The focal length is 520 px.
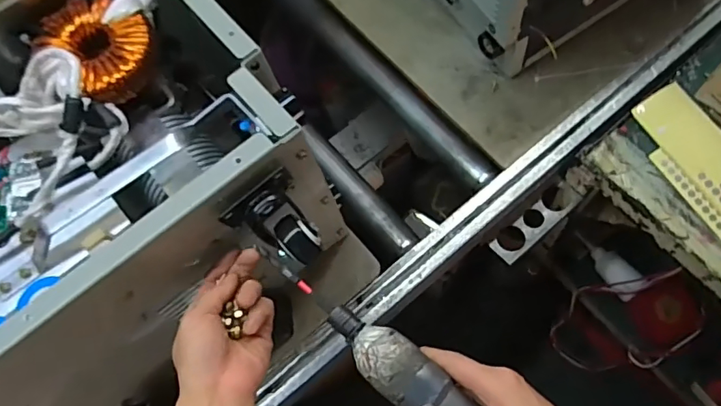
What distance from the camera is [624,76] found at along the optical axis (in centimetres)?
73.3

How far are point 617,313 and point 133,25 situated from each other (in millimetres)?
908

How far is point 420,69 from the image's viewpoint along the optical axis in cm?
77.7

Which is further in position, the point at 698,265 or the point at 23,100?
the point at 698,265

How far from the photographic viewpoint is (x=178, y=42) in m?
0.70

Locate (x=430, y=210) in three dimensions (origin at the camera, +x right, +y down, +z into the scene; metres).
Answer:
(0.163, 0.017, 1.182)

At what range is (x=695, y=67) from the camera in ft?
2.27

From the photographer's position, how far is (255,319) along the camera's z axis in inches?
17.63

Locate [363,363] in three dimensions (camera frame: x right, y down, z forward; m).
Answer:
(0.003, 0.115, 0.369)

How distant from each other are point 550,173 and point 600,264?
15.73 inches

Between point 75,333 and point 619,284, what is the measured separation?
0.89 meters

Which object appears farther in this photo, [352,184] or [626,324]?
[626,324]

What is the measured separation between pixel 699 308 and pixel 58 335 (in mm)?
997

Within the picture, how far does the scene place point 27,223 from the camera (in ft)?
1.62

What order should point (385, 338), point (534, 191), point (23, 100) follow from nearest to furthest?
point (385, 338) → point (23, 100) → point (534, 191)

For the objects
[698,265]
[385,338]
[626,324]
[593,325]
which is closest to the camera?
[385,338]

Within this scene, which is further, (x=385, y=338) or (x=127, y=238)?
(x=127, y=238)

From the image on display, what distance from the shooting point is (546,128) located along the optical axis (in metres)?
0.72

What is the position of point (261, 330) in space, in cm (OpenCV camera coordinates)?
(-8.4, 11.1, 45.5)

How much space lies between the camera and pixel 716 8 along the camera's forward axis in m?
0.75

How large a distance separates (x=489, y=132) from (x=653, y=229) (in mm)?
252

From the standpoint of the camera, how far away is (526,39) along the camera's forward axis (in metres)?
0.68

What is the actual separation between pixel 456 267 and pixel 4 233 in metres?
0.83
